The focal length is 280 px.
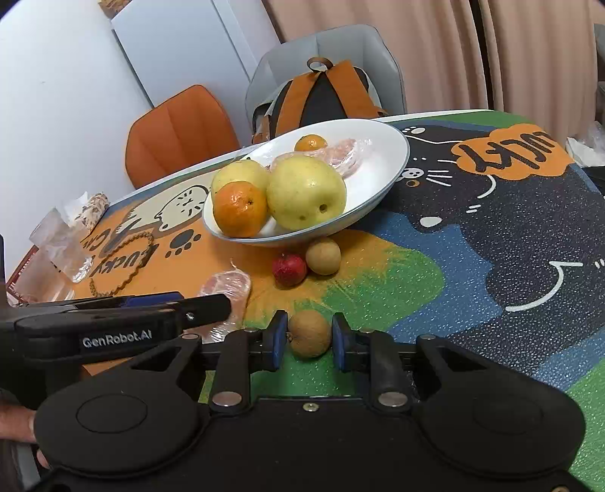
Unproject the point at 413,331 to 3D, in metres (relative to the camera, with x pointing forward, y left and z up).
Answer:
(0.150, -0.059, -0.047)

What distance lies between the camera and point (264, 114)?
2.363ft

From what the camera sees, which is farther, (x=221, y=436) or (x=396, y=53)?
(x=396, y=53)

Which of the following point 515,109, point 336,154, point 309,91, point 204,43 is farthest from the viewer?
point 515,109

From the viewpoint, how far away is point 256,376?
0.162 meters

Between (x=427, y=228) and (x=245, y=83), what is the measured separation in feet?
3.259

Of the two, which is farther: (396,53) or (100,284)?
(396,53)

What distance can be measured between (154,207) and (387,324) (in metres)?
0.442

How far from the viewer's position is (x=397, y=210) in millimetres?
225

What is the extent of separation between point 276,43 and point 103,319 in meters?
1.432

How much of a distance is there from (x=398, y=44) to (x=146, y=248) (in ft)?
4.455

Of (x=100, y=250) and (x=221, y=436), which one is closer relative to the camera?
(x=221, y=436)

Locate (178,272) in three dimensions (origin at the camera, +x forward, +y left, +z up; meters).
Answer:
(0.271, 0.138, -0.023)

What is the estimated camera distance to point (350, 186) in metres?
0.261

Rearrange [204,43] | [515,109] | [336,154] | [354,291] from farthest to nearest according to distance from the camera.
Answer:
1. [515,109]
2. [204,43]
3. [336,154]
4. [354,291]

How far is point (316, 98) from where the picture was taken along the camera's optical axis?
61.3cm

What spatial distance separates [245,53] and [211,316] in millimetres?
1022

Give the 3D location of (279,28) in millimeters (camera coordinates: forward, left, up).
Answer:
(1071, 153, 1090)

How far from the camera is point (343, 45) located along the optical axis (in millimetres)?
615

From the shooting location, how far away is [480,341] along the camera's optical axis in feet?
0.422

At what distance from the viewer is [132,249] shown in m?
0.357

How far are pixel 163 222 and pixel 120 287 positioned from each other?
12.6cm

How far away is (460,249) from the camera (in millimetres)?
176
